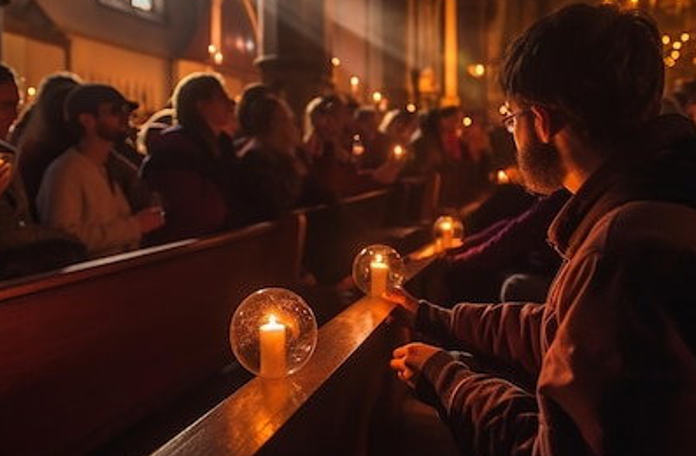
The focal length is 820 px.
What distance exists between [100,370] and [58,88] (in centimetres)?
167

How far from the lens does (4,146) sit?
3.45 metres

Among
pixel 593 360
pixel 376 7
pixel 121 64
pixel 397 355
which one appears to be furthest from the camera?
pixel 121 64

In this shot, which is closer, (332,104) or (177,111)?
(177,111)

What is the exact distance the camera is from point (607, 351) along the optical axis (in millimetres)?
1254

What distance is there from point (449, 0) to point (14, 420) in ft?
44.6

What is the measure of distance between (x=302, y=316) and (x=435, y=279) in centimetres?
220

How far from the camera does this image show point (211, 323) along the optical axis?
3793 millimetres

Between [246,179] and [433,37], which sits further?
[433,37]

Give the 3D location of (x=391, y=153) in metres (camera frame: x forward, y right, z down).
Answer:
(8.08, 0.43, -0.74)

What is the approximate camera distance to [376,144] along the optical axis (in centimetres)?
861

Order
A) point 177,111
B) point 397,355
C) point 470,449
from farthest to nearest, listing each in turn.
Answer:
1. point 177,111
2. point 397,355
3. point 470,449

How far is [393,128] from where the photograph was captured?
881 cm

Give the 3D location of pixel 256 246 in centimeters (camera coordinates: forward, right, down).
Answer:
(425, -47, 9)

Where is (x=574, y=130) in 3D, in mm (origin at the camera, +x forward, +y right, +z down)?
(1529, 424, -183)

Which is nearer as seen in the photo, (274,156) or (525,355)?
(525,355)

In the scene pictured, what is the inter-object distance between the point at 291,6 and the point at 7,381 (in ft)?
19.2

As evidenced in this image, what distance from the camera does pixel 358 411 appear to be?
285 centimetres

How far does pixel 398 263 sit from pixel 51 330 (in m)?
1.17

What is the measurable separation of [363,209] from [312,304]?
5.64 feet

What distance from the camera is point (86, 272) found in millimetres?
2790

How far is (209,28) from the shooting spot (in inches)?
756

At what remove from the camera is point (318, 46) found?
26.1ft
